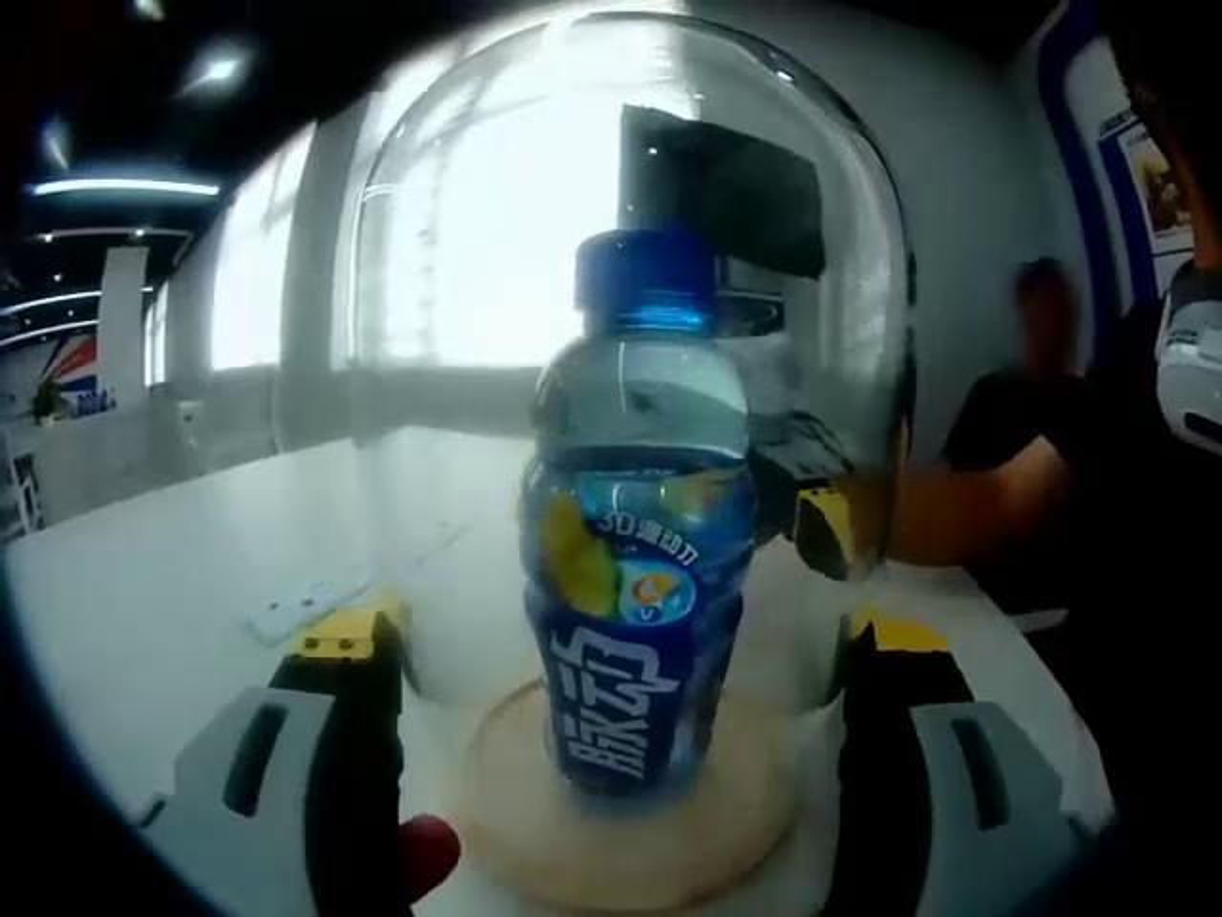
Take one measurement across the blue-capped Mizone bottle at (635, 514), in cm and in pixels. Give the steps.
True size: about 5.7 cm
Opposite edges: (522, 514), (753, 514)
Apparent size = 753 - 522 = 231 px
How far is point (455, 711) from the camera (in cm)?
17.8
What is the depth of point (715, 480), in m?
0.089
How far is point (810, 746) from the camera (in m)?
0.149
